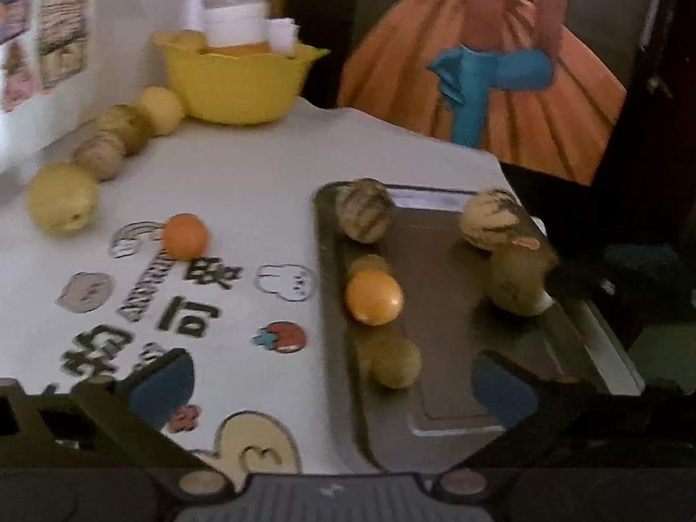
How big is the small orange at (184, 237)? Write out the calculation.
Actual span ≈ 3.3 cm
Edges: (161, 237), (209, 237)
Apparent span = 209 - 161 = 48 px
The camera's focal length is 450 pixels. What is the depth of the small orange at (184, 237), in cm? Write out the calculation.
Depth = focal length · actual span / apparent span = 450 · 3.3 / 48 = 30.9 cm
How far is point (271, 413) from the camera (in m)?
0.21
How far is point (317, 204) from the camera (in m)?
0.38
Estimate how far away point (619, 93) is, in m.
0.77
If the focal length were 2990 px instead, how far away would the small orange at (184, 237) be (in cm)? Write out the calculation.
Depth = focal length · actual span / apparent span = 2990 · 3.3 / 48 = 205.6 cm
